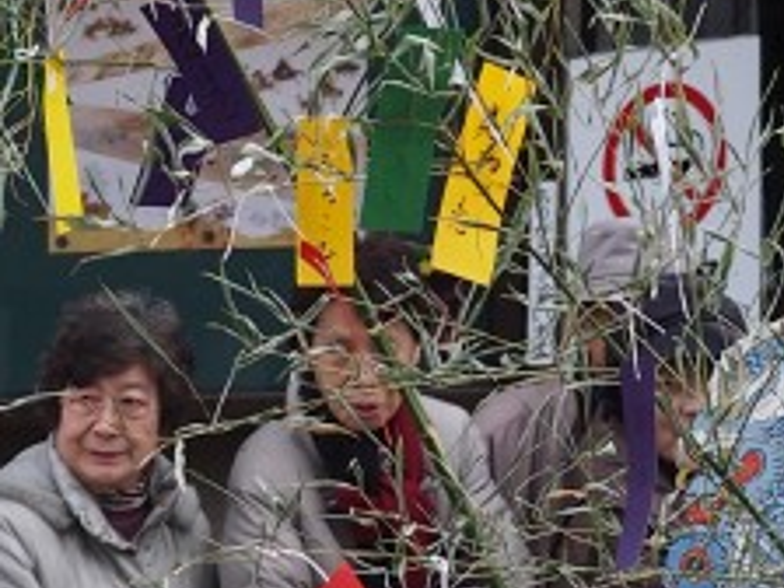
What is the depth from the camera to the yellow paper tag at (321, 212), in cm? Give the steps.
Opposite edges: (324, 115), (324, 289)
Actual span across the line of sight: about 18.6 cm
Span in the image = 289 - 115 = 174 px
Focal length: about 9540 px
Distance = focal length * actual span / span in the image = 9540 * 18.6 / 174 = 1019.8 cm
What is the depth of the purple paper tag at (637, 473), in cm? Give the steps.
Opposite edges: (641, 346), (636, 567)
Actual span across the line of sight: about 24.6 cm
Span in the image = sqrt((641 - 636)^2 + (567 - 346)^2) = 221 px
Distance = focal length * actual span / span in the image = 9540 * 24.6 / 221 = 1061.9 cm
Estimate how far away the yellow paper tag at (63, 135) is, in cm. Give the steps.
Opposite edges: (51, 55), (68, 232)
Actual span across the line of sight: about 21.1 cm
Span in the image = sqrt((68 - 51)^2 + (232 - 55)^2) = 178 px
Distance = focal length * actual span / span in the image = 9540 * 21.1 / 178 = 1130.9 cm
